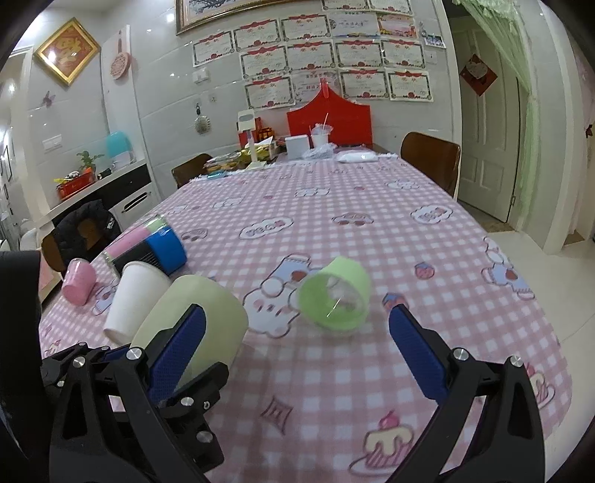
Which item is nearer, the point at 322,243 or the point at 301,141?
the point at 322,243

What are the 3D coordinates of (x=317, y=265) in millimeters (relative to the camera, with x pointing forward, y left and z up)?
(292, -27, -28)

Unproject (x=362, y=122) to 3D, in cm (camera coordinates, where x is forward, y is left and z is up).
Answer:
(98.4, -32.7, 58.9)

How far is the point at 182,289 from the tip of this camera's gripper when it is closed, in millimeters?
87

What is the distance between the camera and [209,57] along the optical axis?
3.233 feet

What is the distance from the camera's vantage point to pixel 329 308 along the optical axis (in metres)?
0.215

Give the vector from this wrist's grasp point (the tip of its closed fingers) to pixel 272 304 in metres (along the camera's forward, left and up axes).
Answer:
(0.114, 0.026, -0.030)

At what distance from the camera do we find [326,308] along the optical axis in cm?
21.5

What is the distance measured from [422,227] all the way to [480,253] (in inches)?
4.22

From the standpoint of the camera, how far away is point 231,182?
0.721 metres

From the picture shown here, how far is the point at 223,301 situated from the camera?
15.9 centimetres

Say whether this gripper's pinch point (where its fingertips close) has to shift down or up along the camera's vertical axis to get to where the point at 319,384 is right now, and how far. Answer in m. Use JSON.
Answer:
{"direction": "down", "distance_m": 0.077}

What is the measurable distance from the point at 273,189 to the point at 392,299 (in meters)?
0.443

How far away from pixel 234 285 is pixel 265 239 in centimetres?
10.9

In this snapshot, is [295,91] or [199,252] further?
[295,91]

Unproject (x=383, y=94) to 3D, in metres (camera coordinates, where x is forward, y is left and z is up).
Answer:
(1.045, -0.503, 0.846)

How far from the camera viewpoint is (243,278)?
0.289 m

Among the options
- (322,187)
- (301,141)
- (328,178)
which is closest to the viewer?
(322,187)

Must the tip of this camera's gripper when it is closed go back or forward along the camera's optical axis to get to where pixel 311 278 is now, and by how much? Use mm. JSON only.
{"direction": "forward", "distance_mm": 66}

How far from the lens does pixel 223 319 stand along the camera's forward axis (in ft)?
0.499

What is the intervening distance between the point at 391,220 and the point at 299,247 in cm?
16.3

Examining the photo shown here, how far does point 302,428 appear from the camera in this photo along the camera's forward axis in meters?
0.126

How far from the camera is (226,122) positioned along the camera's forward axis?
4.010 feet

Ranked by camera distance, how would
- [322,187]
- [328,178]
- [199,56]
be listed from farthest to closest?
[199,56] > [328,178] > [322,187]

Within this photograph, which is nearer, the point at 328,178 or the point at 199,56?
the point at 328,178

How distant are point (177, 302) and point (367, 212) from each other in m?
0.343

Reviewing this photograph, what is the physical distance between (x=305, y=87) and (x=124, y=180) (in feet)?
4.188
